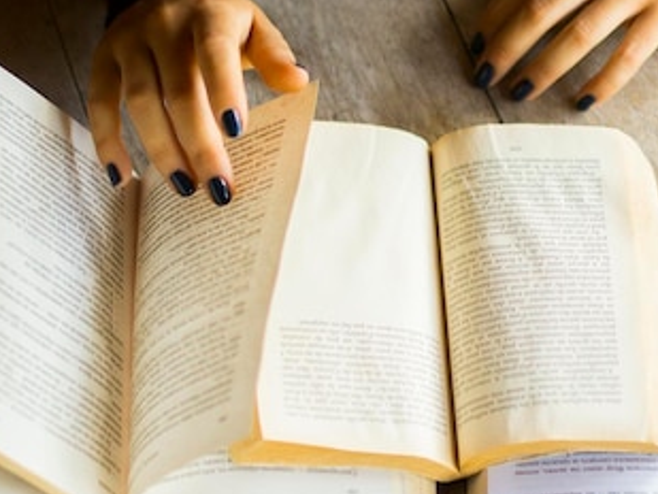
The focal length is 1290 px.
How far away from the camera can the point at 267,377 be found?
69 cm

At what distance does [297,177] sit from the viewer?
0.70 m

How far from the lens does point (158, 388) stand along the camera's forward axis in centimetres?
68

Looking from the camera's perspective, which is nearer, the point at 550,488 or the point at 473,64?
the point at 550,488

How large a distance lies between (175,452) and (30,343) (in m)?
0.09

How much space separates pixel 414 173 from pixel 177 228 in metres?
0.15

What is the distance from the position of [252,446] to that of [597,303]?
21cm

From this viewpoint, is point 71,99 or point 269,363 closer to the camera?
point 269,363

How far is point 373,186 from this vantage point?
0.78m

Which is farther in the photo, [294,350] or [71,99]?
[71,99]

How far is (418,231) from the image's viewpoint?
0.77m

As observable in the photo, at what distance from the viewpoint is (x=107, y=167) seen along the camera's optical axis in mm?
777

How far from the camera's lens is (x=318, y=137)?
793mm

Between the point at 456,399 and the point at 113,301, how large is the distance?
0.20m

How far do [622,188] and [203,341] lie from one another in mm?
275

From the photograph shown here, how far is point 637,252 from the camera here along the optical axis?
2.44 feet

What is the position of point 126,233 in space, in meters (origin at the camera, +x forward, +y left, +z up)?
(0.77, 0.12, 0.01)

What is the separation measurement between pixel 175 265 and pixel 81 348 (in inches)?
2.8

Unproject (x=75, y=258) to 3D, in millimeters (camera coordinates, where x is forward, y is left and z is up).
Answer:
(717, 139, -6)

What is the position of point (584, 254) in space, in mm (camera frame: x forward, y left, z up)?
(742, -148, -4)

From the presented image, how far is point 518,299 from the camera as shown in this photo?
730 mm
